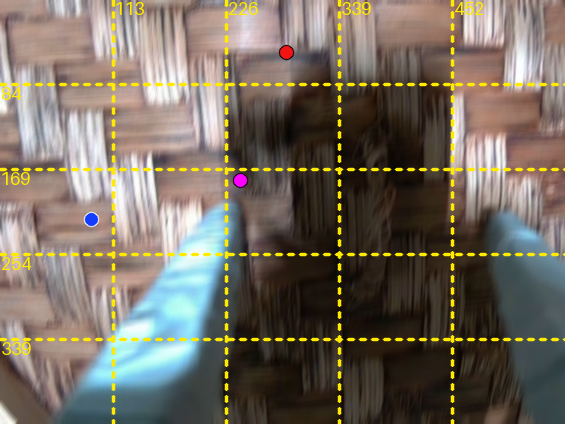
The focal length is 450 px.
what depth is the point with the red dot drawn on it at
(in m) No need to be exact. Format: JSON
{"value_m": 0.13}
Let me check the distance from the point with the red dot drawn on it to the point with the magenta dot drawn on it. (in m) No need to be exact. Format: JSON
{"value_m": 0.04}
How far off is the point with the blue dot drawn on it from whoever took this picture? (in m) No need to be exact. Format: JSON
{"value_m": 0.14}
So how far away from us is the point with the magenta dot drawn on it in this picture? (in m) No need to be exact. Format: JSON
{"value_m": 0.14}
